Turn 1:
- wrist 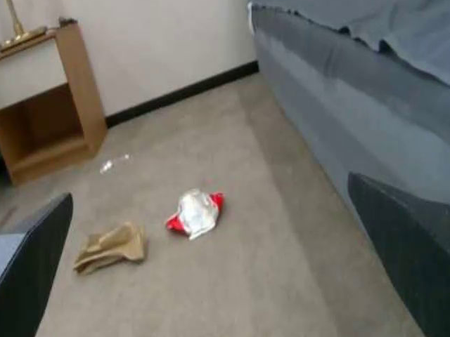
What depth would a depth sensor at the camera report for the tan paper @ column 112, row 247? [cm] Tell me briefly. About 82.3 centimeters.
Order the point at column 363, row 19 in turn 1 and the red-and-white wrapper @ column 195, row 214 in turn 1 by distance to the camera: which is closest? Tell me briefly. The point at column 363, row 19 in turn 1, it seems.
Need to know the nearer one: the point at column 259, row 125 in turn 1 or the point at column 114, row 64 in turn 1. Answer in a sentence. The nearer one is the point at column 259, row 125 in turn 1.
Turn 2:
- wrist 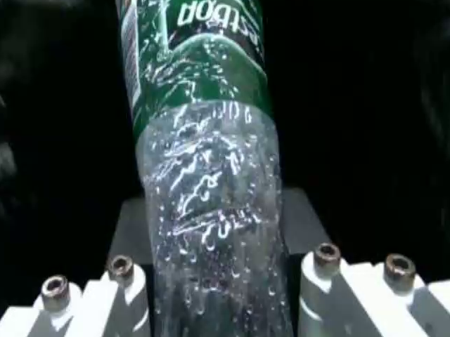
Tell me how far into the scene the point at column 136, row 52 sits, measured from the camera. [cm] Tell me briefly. About 11.3 centimeters from the camera.
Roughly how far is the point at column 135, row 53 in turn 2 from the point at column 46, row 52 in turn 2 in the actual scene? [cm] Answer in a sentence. The distance is about 10.6 centimeters.
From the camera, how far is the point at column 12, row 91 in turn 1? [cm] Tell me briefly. Somewhere near 135.0 centimeters.
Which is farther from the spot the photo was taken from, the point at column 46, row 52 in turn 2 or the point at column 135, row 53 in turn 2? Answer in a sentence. The point at column 46, row 52 in turn 2 is further.
